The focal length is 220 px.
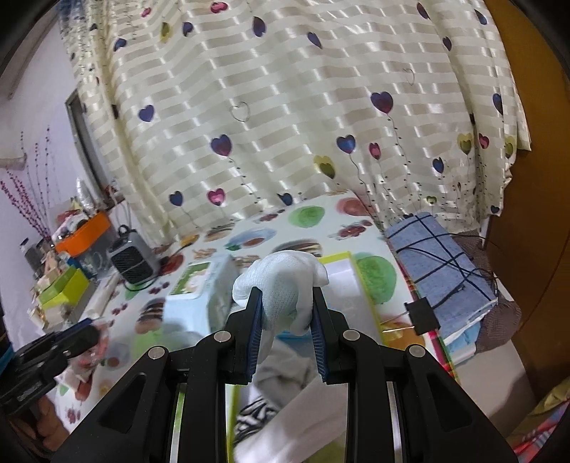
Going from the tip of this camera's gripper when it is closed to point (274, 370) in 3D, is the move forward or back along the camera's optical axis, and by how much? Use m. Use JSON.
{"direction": "forward", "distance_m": 0.023}

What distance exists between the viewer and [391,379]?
6.3 cm

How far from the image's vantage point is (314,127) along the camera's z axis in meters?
0.490

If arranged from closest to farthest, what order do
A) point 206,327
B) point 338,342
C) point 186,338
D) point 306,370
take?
1. point 338,342
2. point 306,370
3. point 186,338
4. point 206,327

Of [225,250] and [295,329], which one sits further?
[225,250]

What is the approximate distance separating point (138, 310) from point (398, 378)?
0.505m

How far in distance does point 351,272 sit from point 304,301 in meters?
0.224

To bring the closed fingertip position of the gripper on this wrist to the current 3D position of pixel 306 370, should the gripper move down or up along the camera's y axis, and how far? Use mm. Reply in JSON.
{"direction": "down", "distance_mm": 75}

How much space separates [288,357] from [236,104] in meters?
0.522

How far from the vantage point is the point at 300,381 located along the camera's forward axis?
0.490 ft

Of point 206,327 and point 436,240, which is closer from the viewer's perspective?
point 206,327

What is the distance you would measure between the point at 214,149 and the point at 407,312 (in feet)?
1.916

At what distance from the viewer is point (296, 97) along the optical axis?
447mm

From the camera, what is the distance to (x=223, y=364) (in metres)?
0.068

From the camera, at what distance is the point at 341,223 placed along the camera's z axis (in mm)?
424

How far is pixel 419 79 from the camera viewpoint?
0.380m

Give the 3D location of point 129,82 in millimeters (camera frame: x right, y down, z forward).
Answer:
(-434, -441, 380)

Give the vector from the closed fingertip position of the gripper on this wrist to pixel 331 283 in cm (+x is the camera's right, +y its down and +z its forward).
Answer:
(6.7, 2.6, 17.4)

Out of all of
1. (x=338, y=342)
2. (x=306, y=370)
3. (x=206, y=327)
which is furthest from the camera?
(x=206, y=327)

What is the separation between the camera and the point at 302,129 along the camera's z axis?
0.504m

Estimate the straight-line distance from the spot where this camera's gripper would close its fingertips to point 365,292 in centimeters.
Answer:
14.6

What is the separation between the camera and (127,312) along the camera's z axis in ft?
1.290

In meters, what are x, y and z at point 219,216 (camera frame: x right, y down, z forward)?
(-0.185, -0.067, 0.614)

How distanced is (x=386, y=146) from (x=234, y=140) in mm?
411

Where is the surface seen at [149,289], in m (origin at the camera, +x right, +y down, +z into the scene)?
(-0.324, 0.121, 0.449)

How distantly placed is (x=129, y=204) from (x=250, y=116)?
47.8 cm

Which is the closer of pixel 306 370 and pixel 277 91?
pixel 306 370
